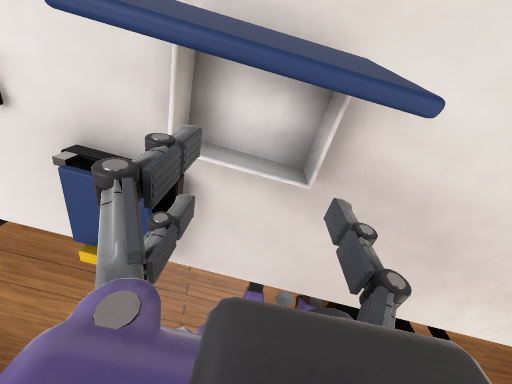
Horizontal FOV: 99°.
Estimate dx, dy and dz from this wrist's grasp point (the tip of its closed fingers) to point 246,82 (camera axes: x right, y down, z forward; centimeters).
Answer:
(-1.5, -11.6, 6.4)

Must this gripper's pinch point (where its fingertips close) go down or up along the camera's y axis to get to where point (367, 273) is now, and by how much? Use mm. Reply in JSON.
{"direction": "down", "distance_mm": 33}

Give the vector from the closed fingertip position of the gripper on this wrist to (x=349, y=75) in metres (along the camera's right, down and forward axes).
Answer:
(0.028, -0.048, -0.076)

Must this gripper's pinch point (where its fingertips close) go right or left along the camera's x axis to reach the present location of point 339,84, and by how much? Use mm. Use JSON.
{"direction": "right", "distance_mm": 25}

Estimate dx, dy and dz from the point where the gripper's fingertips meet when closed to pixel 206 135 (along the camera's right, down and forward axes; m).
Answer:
(-0.061, -0.071, 0.093)

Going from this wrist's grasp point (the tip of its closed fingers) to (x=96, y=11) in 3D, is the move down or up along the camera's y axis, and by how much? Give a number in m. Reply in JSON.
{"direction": "up", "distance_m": 0.069}

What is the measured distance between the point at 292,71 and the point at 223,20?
68mm

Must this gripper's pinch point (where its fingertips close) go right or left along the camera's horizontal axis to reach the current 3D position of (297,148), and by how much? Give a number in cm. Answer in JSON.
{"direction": "right", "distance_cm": 4.1}

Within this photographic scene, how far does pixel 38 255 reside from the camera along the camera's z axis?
1.552 metres

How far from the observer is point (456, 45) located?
19.6cm

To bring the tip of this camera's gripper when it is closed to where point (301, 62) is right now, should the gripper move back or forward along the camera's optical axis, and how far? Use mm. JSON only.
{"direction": "back", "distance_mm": 77}

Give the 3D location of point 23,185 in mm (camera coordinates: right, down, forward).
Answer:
(-334, -9, 313)

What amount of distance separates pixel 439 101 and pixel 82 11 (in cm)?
13.1

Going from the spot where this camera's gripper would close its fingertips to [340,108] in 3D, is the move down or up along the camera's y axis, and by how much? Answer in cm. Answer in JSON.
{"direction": "up", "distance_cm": 7.7}

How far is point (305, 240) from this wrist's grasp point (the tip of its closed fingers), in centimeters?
18.7

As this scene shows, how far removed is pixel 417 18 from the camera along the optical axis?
19.0 centimetres

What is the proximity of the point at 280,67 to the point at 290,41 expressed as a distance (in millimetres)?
50

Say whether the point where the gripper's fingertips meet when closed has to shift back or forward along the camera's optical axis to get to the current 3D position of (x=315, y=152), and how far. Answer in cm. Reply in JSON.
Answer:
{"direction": "forward", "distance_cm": 7.0}

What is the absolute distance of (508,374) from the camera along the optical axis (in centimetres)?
174.4

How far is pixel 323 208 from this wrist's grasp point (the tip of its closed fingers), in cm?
15.9
